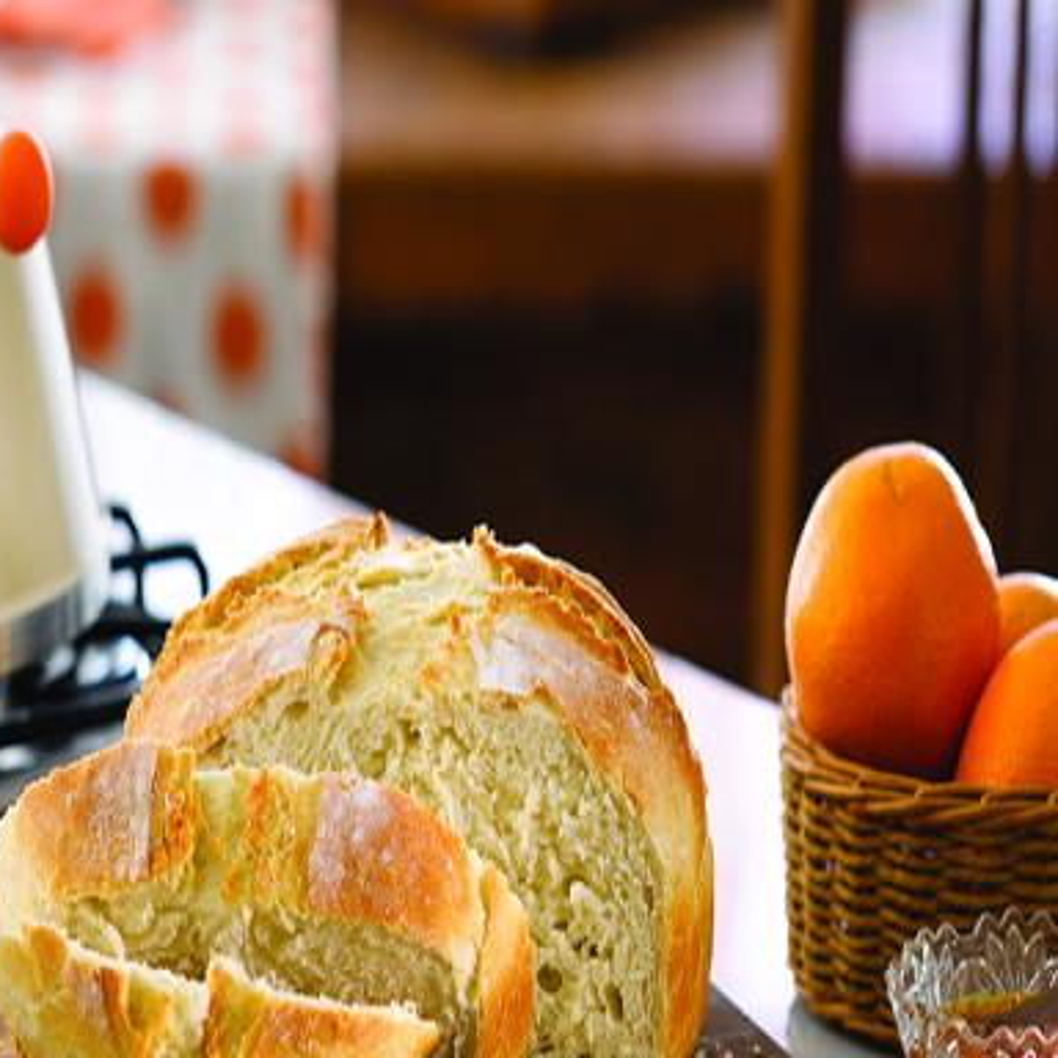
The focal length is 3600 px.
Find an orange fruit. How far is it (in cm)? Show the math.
Location: (891, 613)
Edge pixels: (888, 770), (896, 444)
Span in the image = sqrt((896 - 888)^2 + (770 - 444)^2) = 326 px
Physical span: about 7.8 cm
Depth = focal length * physical span / span in the image = 3600 * 7.8 / 326 = 86.1 cm
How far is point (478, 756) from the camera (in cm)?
83.9
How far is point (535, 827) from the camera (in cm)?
83.3
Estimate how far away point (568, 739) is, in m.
0.833
